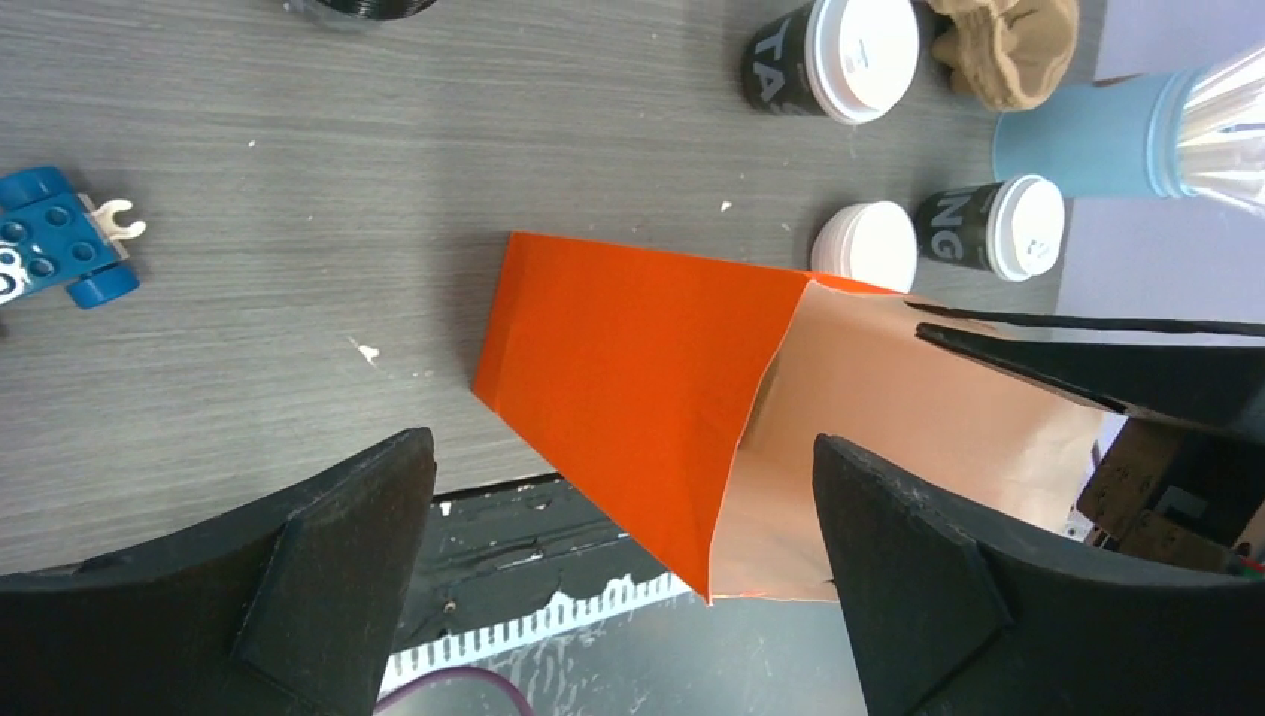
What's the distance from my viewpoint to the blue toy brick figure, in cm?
27.4 centimeters.
